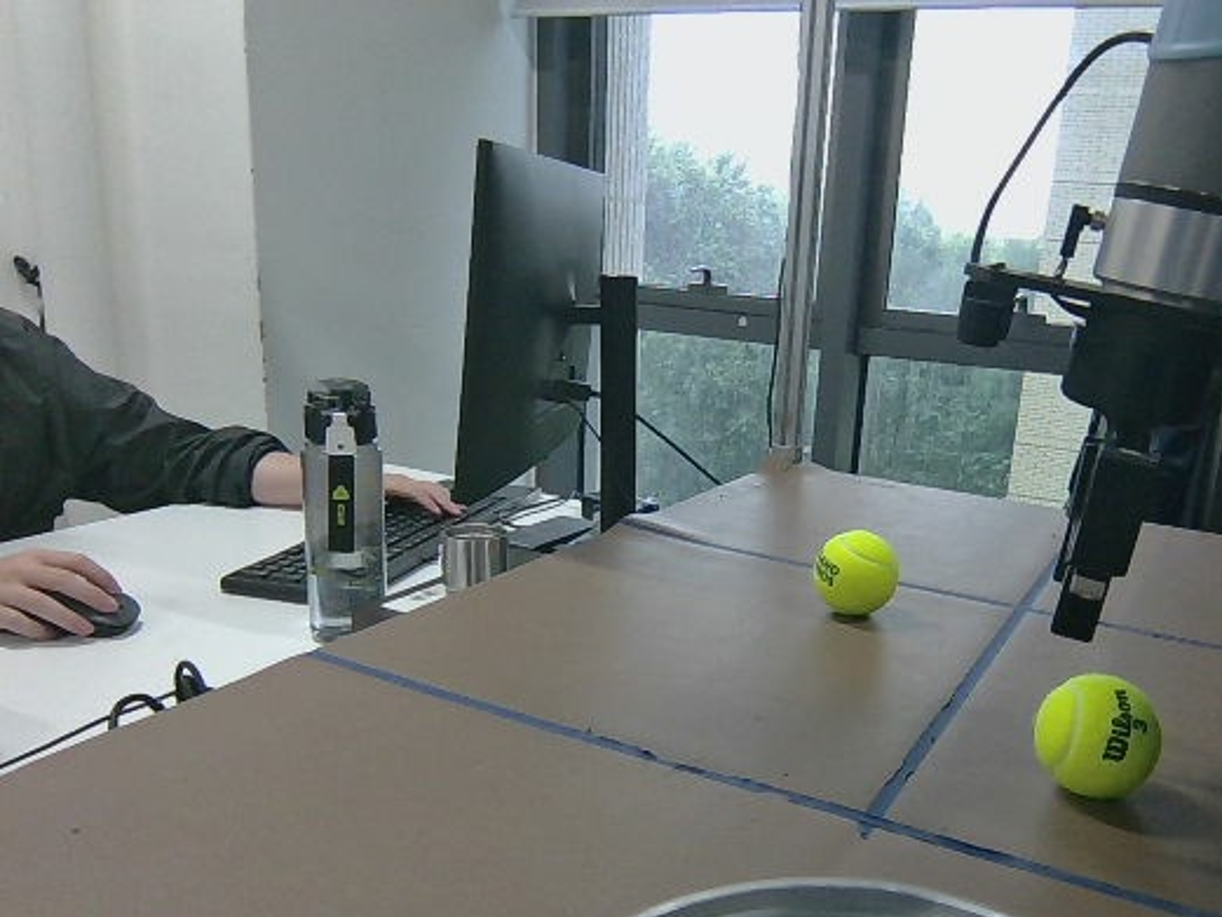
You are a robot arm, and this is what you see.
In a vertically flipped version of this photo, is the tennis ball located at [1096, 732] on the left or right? right
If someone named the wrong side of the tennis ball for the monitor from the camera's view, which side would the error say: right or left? right
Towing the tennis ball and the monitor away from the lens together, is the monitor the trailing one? no
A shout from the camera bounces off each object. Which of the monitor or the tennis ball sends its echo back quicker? the tennis ball
